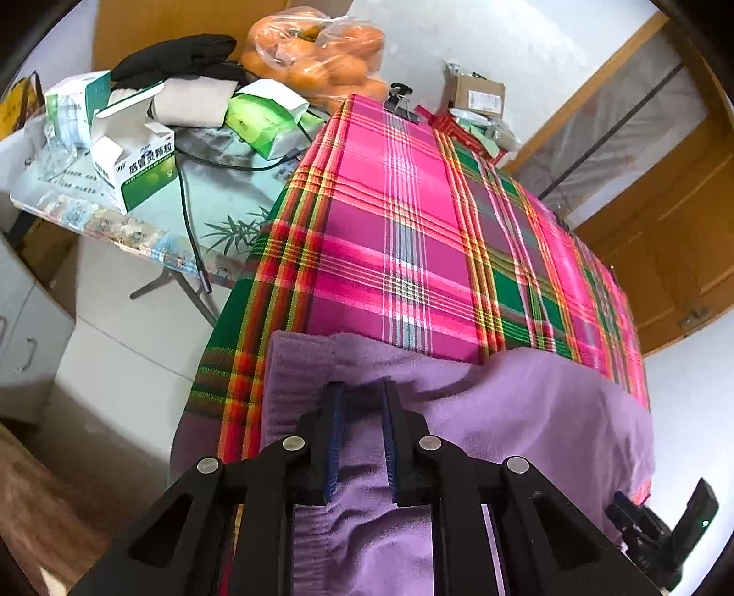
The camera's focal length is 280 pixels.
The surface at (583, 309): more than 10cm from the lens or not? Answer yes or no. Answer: Yes
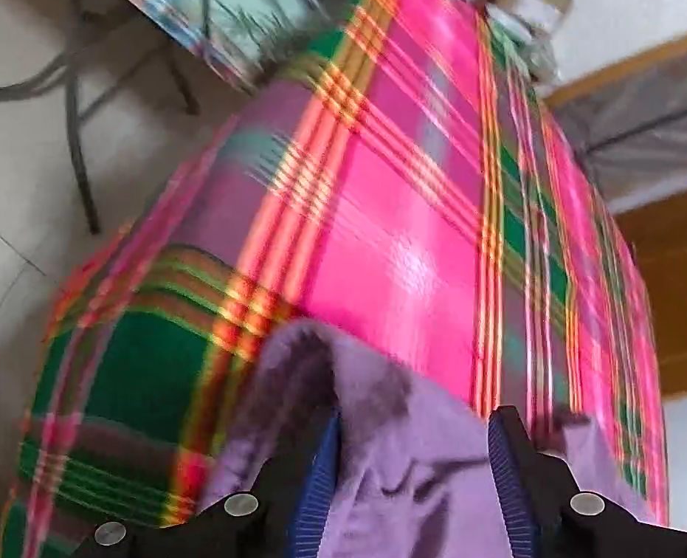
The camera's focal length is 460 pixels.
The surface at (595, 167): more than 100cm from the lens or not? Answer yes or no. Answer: Yes
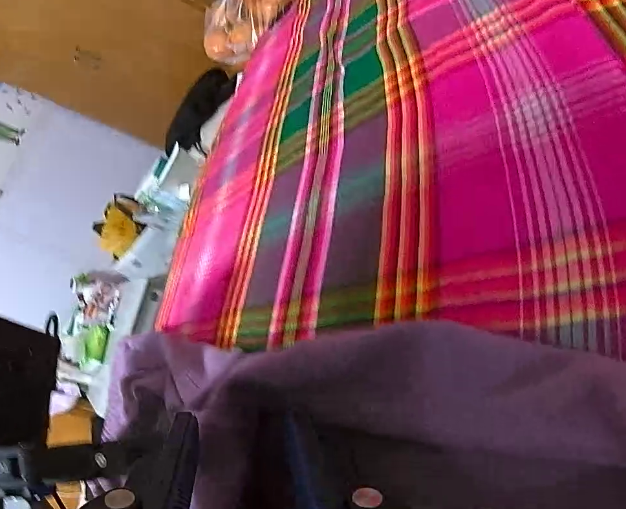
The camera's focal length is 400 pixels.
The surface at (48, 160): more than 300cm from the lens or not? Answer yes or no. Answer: No
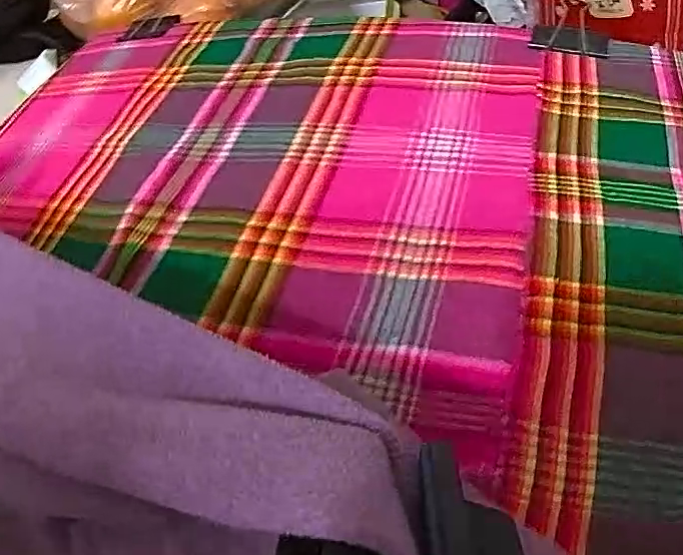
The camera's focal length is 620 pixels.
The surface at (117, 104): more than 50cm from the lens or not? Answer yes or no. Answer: No
